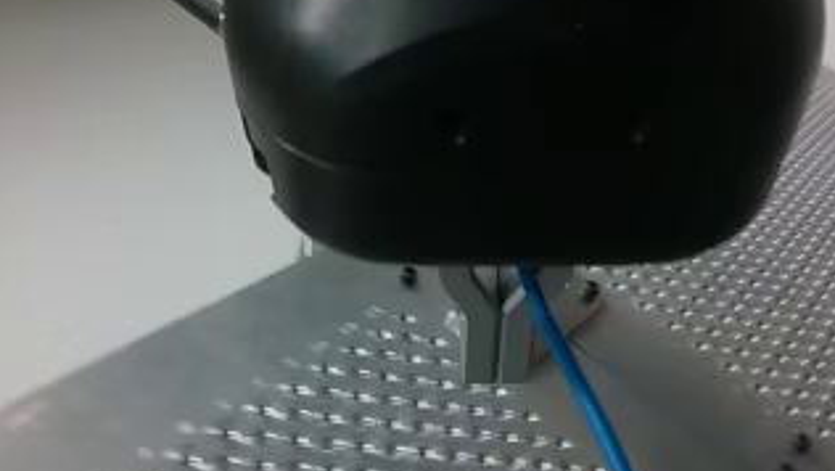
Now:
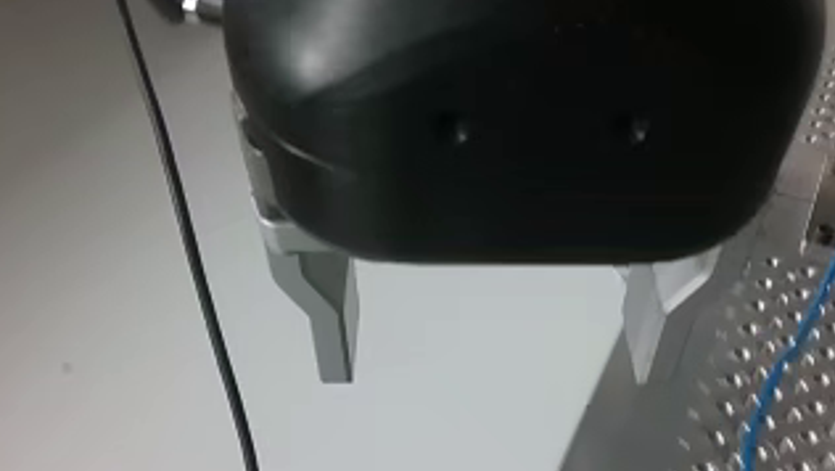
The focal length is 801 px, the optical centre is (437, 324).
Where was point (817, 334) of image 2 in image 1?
[395, 403]
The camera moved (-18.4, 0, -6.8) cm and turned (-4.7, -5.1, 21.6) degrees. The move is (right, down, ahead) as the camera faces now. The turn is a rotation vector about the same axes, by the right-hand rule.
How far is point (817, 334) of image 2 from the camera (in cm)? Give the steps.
Same point in image 1: (395, 403)
Lens distortion: small
Without the rotation = (395, 403) rotated by (4.7, 5.1, -21.6) degrees = (484, 335)
Disparity in x = 484 - 817 = -333 px
Pixels from centre = 484 - 437 = 47 px
Depth = (focal length * move right - pixels from centre * move ahead) / disparity = (801 * (-18.4) - 47 * (-6.8)) / (-333) = (-14738.4 - (-319.6)) / (-333) = -14418.8 / (-333) = 43.3 cm
